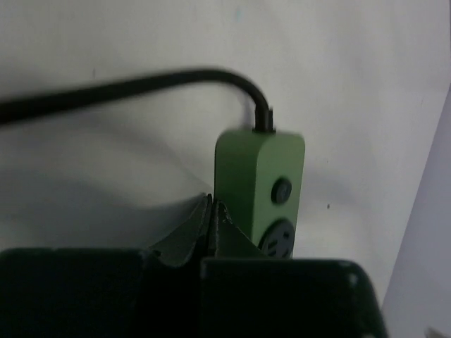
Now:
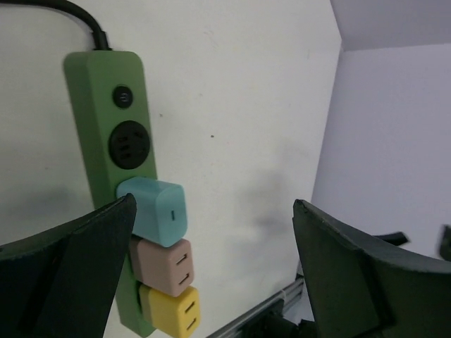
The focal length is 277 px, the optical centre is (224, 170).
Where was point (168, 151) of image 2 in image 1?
hidden
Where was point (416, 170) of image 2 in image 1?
out of view
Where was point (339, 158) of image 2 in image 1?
[433, 216]
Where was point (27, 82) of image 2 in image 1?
[178, 170]
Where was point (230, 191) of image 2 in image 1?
hidden
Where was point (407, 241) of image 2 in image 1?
out of view
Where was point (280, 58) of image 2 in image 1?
[400, 110]
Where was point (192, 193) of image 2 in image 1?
hidden
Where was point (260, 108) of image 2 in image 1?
[374, 168]
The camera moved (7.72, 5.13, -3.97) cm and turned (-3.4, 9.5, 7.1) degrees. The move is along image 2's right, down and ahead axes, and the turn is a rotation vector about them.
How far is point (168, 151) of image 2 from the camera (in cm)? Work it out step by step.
Same point in image 1: hidden, so can't triangulate
Estimated depth ≈ 28.0 cm
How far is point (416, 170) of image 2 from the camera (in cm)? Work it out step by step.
Same point in image 1: out of view, so can't triangulate
Estimated depth ≈ 71.1 cm
